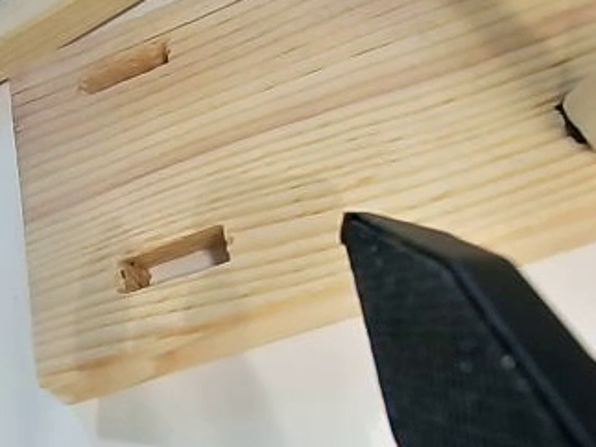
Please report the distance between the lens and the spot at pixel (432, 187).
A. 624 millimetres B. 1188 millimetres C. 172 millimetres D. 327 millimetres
C. 172 millimetres
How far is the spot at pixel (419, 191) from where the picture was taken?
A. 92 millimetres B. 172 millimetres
B. 172 millimetres
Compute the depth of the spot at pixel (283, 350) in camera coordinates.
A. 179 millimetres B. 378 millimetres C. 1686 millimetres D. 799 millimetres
A. 179 millimetres
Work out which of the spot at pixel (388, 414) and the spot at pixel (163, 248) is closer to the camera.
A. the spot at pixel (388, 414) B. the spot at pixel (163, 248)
A. the spot at pixel (388, 414)
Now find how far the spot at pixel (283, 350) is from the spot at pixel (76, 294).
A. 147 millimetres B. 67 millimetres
B. 67 millimetres
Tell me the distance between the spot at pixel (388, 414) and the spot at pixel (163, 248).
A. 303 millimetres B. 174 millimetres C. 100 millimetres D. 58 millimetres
C. 100 millimetres
